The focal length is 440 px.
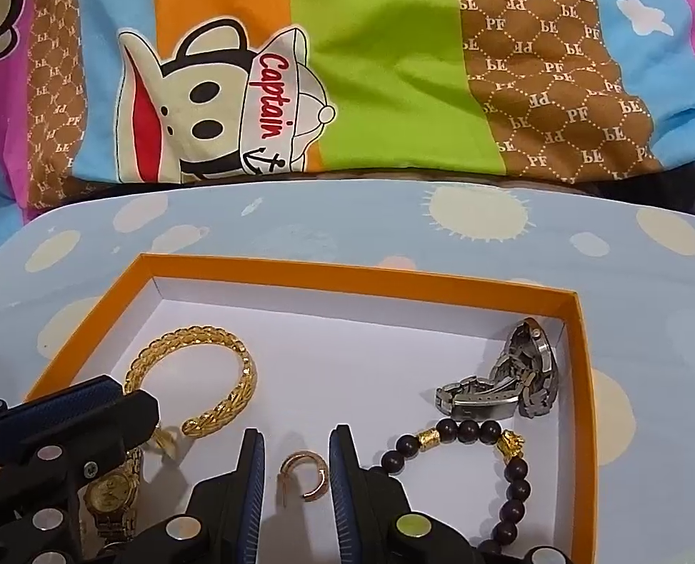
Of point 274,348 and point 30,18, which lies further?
point 30,18

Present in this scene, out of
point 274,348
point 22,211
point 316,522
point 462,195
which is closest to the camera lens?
point 316,522

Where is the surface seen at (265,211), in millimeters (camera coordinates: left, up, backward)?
(53, 47, -284)

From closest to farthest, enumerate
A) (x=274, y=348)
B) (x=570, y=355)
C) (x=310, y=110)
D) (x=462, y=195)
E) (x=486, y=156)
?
1. (x=570, y=355)
2. (x=274, y=348)
3. (x=462, y=195)
4. (x=486, y=156)
5. (x=310, y=110)

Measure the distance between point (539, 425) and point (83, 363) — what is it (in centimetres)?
19.5

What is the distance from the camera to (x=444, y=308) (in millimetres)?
180

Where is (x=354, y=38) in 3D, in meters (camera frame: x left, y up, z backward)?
(-0.012, 0.216, -0.349)

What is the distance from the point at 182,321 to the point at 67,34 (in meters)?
0.43

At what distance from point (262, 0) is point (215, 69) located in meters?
0.08

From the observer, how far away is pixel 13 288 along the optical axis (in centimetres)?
26.3

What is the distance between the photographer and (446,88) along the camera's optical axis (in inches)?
13.97

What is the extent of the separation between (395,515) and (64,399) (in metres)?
0.11

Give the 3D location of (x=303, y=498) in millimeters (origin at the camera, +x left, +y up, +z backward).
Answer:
(14, -73, -137)

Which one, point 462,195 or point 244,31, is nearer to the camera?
point 462,195

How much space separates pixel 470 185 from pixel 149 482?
256 mm

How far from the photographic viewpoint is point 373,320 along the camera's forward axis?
193 mm

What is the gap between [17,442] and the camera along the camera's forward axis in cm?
9.7

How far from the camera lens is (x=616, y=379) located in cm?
16.0

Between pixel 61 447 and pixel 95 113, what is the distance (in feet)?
1.38

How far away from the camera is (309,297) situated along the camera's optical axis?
19.6 centimetres

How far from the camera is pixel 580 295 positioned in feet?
0.66

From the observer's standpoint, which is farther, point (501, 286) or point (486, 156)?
point (486, 156)

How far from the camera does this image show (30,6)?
390mm
